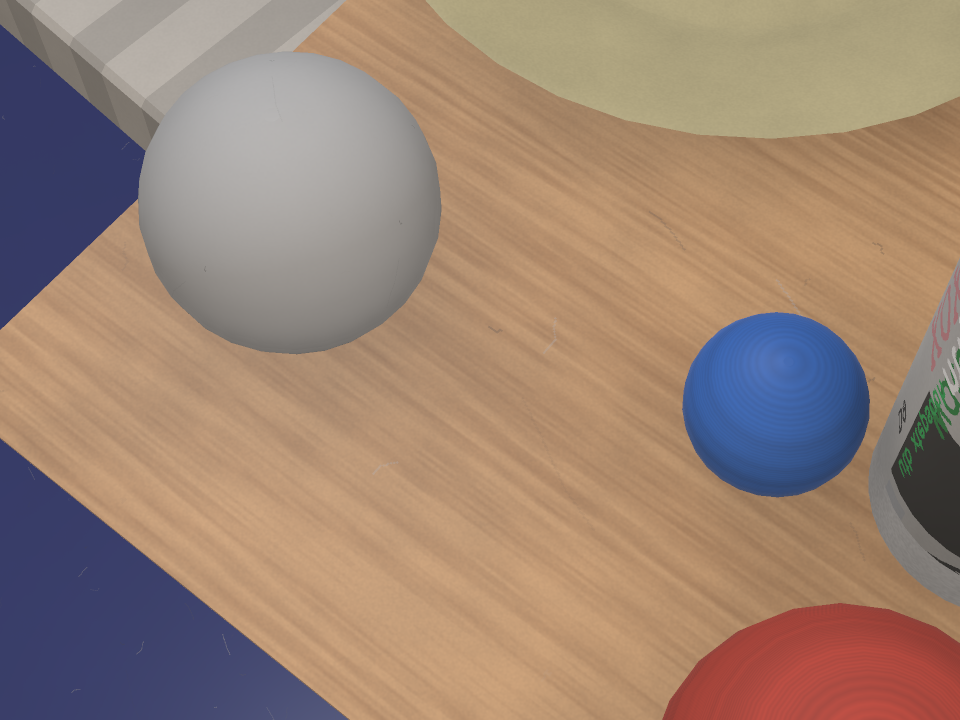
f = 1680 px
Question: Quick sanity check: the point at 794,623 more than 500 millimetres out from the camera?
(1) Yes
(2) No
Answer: (2)

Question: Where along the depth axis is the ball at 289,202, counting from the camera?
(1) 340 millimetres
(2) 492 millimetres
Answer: (1)

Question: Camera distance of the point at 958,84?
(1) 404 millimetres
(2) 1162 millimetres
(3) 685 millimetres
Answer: (1)

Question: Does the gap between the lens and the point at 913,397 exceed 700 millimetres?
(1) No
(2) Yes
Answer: (1)

